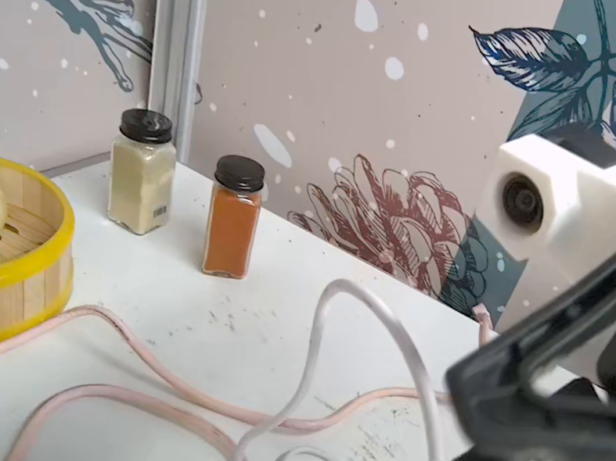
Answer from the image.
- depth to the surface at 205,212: 649 millimeters
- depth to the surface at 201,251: 586 millimeters
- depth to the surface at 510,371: 90 millimeters
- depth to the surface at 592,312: 95 millimeters
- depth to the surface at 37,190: 500 millimeters
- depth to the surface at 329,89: 678 millimeters
